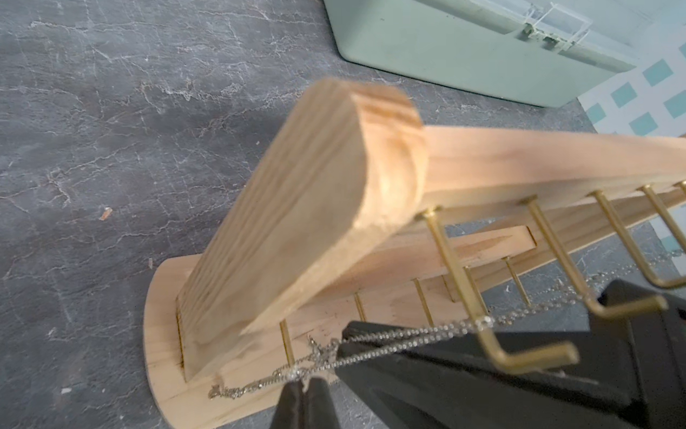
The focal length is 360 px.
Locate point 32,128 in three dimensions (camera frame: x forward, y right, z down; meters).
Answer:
(0.200, -0.191, -0.049)

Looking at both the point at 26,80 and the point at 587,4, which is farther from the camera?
the point at 587,4

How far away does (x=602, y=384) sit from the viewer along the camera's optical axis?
10.4 cm

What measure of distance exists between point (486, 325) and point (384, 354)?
0.146ft

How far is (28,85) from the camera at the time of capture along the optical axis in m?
0.21

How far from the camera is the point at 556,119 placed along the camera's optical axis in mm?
591

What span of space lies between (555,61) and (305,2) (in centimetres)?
29.9

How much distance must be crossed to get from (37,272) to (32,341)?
0.03 meters

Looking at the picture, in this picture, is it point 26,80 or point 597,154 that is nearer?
point 597,154

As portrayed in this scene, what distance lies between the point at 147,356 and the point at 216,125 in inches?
6.36

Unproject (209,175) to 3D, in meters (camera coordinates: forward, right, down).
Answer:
(0.250, -0.097, -0.026)

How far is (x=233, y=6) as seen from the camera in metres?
0.33

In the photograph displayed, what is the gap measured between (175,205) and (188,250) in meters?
0.03

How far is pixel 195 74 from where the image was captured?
27.9 cm

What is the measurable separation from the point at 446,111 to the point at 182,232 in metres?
0.34

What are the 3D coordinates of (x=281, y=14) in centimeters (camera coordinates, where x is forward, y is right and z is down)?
(36.4, -6.6, -19.4)

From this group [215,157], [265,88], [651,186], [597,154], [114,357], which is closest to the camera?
[597,154]

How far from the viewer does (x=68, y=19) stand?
24.0cm

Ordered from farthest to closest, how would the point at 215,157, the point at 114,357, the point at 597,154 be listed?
the point at 215,157 > the point at 114,357 > the point at 597,154

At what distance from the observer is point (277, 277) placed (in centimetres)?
7.6

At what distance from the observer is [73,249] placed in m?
0.19

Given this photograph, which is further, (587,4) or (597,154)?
(587,4)

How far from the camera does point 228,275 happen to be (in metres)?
0.11
